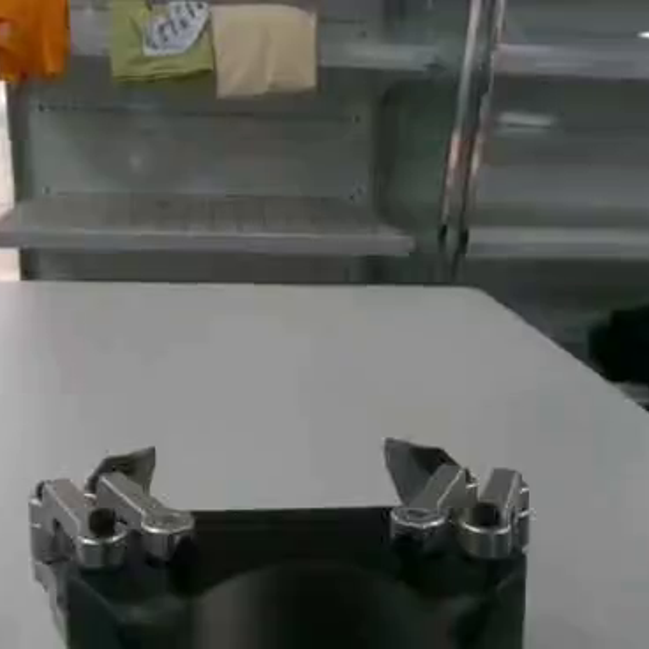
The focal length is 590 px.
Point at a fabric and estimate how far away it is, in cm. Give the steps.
Location: (161, 50)
Opposite edges: (108, 41), (210, 41)
Apparent span = 210 − 108 = 102 px
True span ≈ 18.6 cm
Depth = focal length × true span / apparent span = 590 × 18.6 / 102 = 107.6 cm
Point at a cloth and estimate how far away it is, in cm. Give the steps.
Location: (263, 34)
Opposite edges: (216, 51), (316, 51)
Apparent span = 316 − 216 = 100 px
True span ≈ 18.6 cm
Depth = focal length × true span / apparent span = 590 × 18.6 / 100 = 109.7 cm
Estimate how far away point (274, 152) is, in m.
1.507
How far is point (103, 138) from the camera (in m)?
1.475
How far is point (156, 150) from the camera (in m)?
1.492
